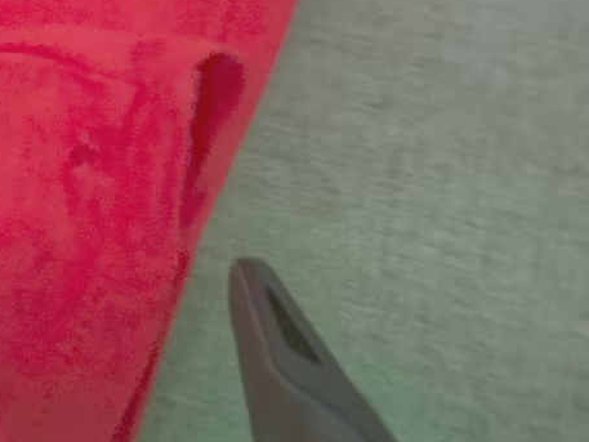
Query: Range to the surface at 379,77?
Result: About 0.148 metres.
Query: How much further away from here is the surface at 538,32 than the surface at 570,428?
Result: About 0.021 metres.
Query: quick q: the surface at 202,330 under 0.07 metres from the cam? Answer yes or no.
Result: No.
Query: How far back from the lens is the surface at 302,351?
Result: About 0.092 metres.
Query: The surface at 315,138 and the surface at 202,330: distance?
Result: About 0.047 metres.
